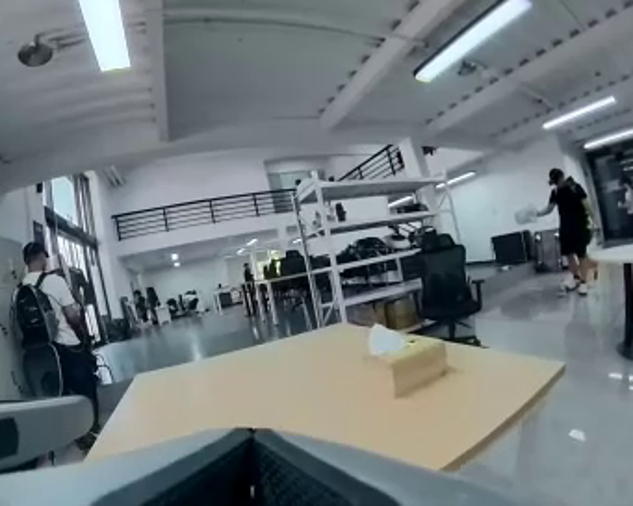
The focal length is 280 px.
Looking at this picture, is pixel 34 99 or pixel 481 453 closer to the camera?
pixel 481 453

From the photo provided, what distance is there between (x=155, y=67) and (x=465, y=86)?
11.436 ft

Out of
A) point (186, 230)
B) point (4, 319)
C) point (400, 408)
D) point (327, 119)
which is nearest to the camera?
point (400, 408)

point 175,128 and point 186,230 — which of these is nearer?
point 175,128

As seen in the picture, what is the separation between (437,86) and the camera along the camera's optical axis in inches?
125.89

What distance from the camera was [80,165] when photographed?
216.0 cm

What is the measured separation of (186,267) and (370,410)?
4784mm

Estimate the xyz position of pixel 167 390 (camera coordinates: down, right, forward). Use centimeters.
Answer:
(44.7, -47.3, 75.7)

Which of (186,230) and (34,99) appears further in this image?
(186,230)

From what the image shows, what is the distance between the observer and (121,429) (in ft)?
1.621

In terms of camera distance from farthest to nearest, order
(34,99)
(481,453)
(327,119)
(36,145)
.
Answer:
(327,119)
(36,145)
(34,99)
(481,453)

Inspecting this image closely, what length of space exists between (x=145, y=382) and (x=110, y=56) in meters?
1.746

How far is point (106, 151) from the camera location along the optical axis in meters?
2.256

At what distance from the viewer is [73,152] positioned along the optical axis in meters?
2.113

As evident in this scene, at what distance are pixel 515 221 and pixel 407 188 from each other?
2.794 meters

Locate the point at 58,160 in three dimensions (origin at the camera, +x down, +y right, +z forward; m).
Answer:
(-1.041, -2.505, 2.048)

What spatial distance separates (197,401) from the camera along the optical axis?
0.662 meters

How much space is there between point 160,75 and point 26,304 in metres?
2.061

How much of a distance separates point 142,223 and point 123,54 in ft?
11.371

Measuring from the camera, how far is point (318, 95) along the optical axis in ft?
9.640

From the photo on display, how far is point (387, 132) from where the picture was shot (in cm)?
389.6

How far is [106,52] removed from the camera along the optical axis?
3.720 ft

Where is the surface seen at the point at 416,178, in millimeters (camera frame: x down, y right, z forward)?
(-895, 1212, 3388)
